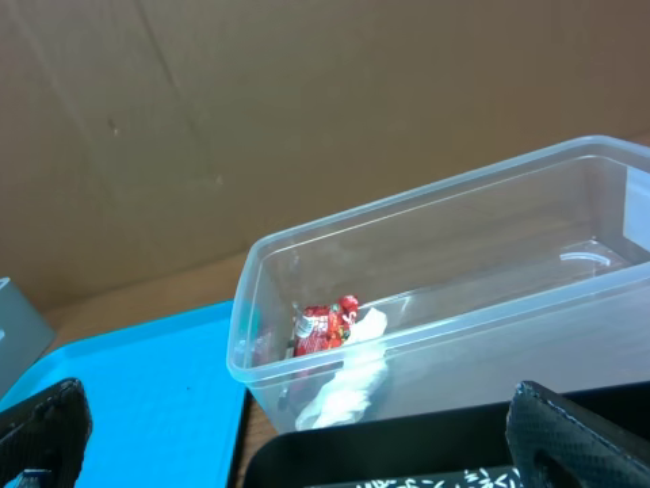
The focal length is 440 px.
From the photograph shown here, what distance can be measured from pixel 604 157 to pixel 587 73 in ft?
0.803

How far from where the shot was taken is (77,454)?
0.291 ft

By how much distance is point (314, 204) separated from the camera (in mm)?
624

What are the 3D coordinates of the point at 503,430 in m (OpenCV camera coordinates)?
(0.102, 0.107, 0.259)

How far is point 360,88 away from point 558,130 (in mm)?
266

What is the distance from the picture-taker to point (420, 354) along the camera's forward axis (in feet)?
0.847

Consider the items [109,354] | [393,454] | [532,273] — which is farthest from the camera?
[109,354]

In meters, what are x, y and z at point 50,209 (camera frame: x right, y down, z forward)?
(-0.402, -0.051, 0.615)

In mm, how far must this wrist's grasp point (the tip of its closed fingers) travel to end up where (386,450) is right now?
206

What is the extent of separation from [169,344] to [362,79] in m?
0.396

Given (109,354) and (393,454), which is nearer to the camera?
(393,454)

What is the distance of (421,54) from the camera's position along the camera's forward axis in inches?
21.38

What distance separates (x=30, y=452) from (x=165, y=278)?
2.020ft

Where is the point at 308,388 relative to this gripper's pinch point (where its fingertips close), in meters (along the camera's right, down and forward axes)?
(-0.004, 0.054, 0.173)

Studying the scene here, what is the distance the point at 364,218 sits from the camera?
415 mm

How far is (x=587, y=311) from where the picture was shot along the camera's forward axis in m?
0.251

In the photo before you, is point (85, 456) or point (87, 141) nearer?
point (85, 456)

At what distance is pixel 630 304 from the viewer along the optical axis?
25.1cm

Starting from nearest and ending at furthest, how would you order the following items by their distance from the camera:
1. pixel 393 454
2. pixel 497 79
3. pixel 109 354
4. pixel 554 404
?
pixel 554 404 < pixel 393 454 < pixel 109 354 < pixel 497 79

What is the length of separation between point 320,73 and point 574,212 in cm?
32.6

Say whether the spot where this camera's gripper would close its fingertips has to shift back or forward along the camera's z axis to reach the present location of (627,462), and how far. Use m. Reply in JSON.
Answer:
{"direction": "back", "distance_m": 0.030}

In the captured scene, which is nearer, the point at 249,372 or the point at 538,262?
the point at 249,372

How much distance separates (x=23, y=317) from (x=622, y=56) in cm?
82.5

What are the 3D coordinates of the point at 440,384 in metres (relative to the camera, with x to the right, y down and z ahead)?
(0.071, 0.086, 0.275)

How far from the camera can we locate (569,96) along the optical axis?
22.51 inches

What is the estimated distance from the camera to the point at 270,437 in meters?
0.330

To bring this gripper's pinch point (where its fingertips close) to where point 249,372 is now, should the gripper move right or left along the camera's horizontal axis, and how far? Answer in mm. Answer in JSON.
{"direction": "left", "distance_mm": 38}
